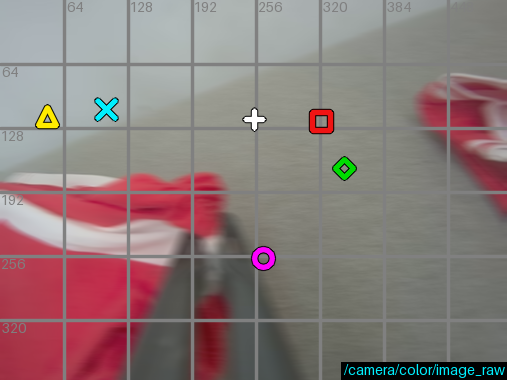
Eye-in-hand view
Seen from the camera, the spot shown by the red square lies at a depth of 22 cm.
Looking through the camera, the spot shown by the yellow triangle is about 48 cm away.
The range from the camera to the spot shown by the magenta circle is 16 cm.
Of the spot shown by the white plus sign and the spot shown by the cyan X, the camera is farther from the spot shown by the cyan X.
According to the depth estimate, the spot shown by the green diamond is 19 cm from the camera.
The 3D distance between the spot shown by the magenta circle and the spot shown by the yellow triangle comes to 54 cm.
